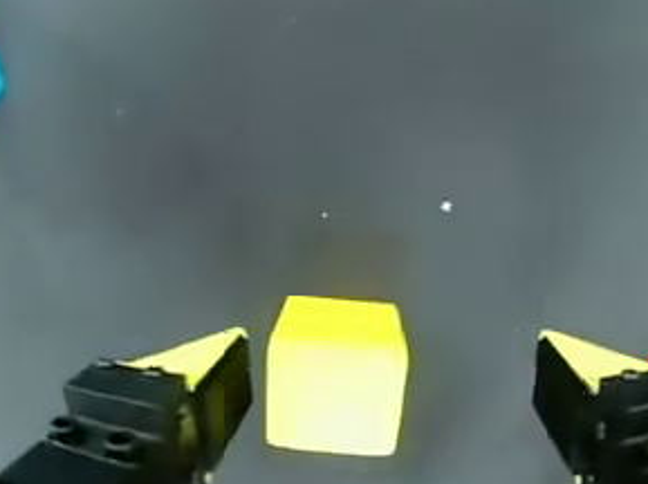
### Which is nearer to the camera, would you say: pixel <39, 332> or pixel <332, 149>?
Going with pixel <332, 149>.

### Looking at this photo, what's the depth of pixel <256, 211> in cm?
The depth is 12.6cm.

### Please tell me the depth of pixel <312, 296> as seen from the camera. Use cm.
Its depth is about 12.9cm.

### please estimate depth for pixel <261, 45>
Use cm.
About 11.7cm.

